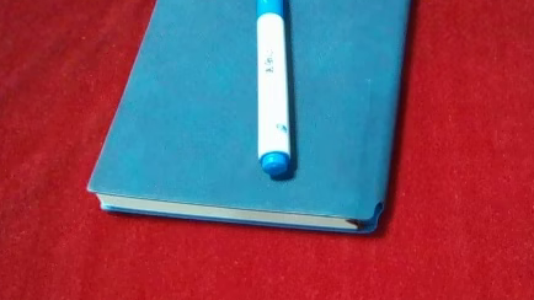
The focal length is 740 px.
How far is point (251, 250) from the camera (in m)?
0.379
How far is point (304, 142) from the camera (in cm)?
39.5
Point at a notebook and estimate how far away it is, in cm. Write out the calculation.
Pixel: (335, 107)
Edge pixels: (134, 65), (399, 91)
Apparent size = √((399 − 134)² + (91 − 65)²) = 266 px
True size ≈ 15.1 cm
Depth = focal length × true size / apparent size = 740 × 15.1 / 266 = 42.0 cm
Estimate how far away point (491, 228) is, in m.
0.382
